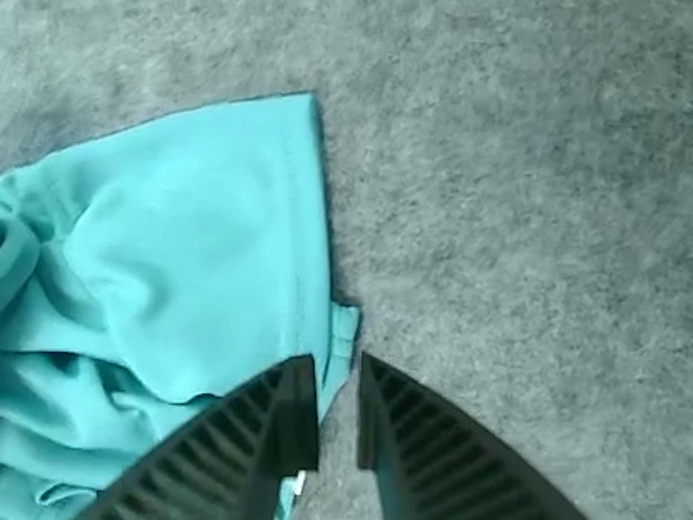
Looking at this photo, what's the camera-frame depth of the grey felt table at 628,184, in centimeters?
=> It's about 24.8 cm away.
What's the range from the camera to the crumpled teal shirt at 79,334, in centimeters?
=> It's 24.5 cm away.
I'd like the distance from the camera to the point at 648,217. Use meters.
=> About 0.248 m from the camera.
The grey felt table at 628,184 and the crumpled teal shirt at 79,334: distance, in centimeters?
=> ~18.7 cm
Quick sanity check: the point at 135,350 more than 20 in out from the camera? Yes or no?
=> no
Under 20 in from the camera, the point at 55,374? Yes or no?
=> yes
